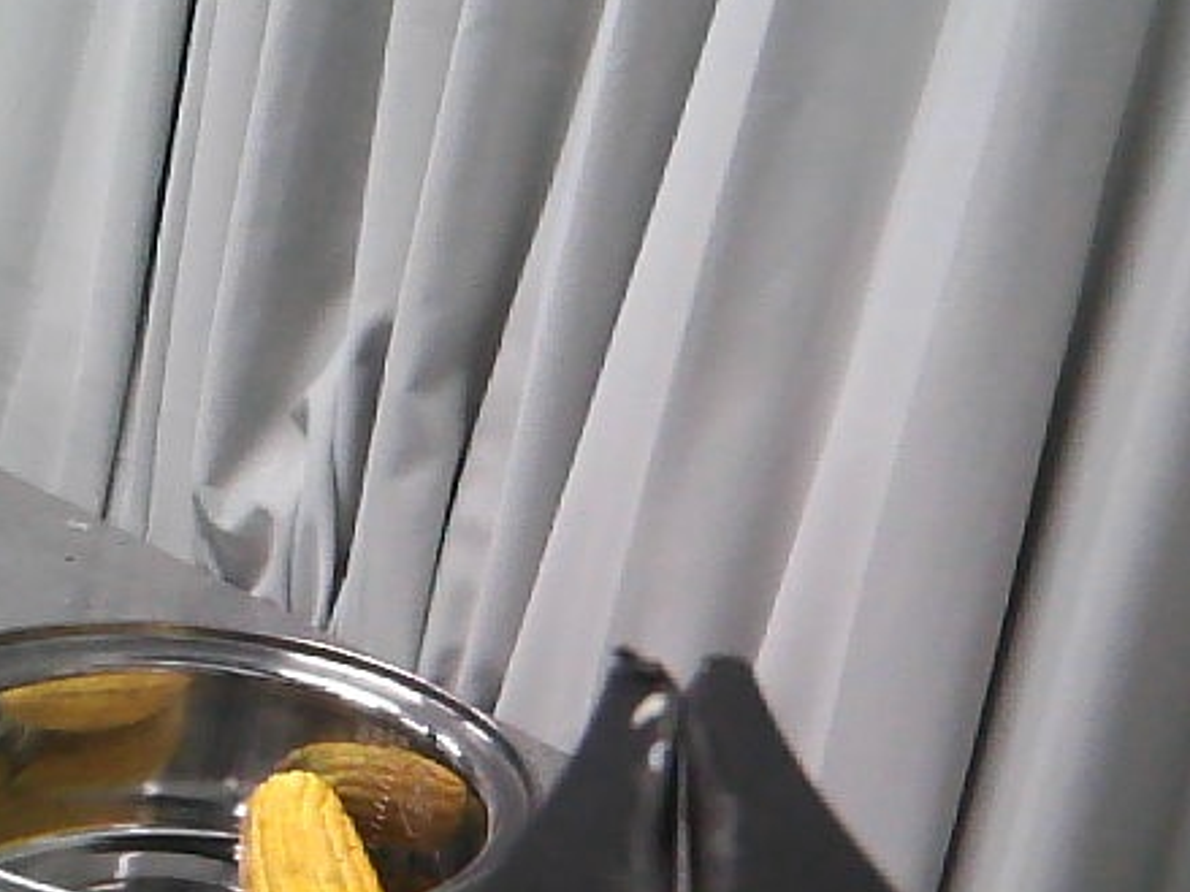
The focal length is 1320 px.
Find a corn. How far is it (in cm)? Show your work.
Position in the image: (302, 858)
Edge pixels: (241, 845), (358, 838)
Apparent span = sqrt((358 - 241)**2 + (845 - 838)**2) = 117 px
Physical span ~ 4.5 cm
Distance = focal length * physical span / apparent span = 1320 * 4.5 / 117 = 50.8 cm
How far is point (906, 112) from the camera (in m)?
0.793
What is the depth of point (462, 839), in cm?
52.2
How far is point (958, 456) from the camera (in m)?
0.739
